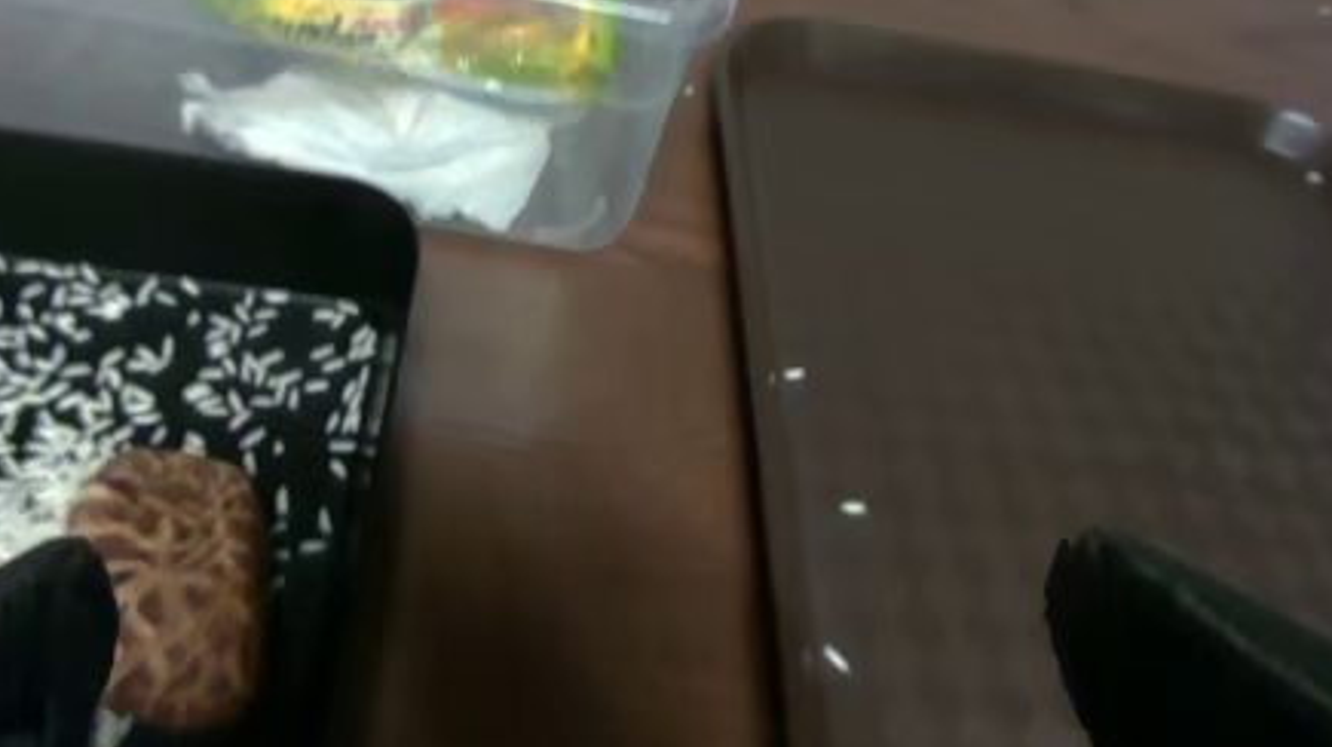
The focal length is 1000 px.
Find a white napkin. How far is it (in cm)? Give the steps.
Location: (390, 136)
Endpoints: (185, 77), (534, 183)
Size in the image = √((534 − 185)² + (183 − 77)²) = 365 px
Actual size ≈ 10.4 cm
Depth = focal length × actual size ÷ size in the image = 1000 × 10.4 ÷ 365 = 28.5 cm
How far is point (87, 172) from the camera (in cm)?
26.5
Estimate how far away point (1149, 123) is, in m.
0.442
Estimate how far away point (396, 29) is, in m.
0.260
